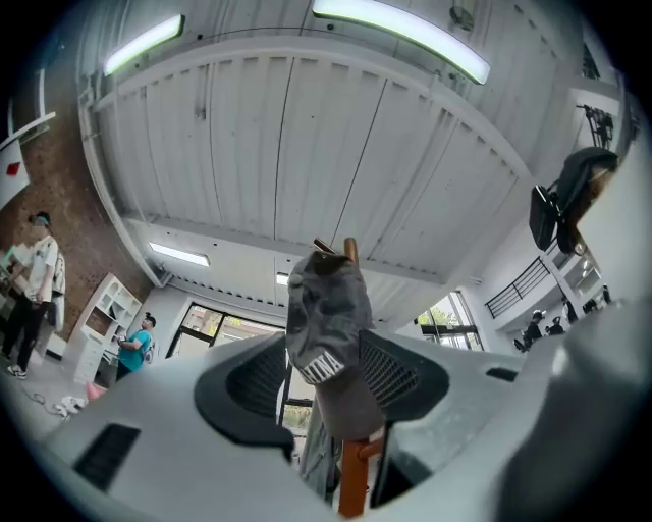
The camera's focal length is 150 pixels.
Q: Of pixel 439,198 and pixel 337,138, which one is farther from the camera? Tell me briefly.
A: Between pixel 337,138 and pixel 439,198, the more distant from the lens is pixel 439,198.
Q: Which is farther from the spot the photo was taken from, pixel 196,313 or pixel 338,189? Tell me briefly.
A: Depth comparison of pixel 196,313 and pixel 338,189: the farther is pixel 196,313.
Q: Assess if pixel 218,275 is at a larger distance from the camera than pixel 395,260.
A: yes
Q: Let me know the depth of pixel 373,183. Tell me briefly.
A: Measured from the camera, pixel 373,183 is 1.36 m away.
Q: How far off is pixel 439,198 from pixel 395,260? Tell me briefly.
A: As the crow flies, pixel 395,260 to pixel 439,198 is 0.99 m.
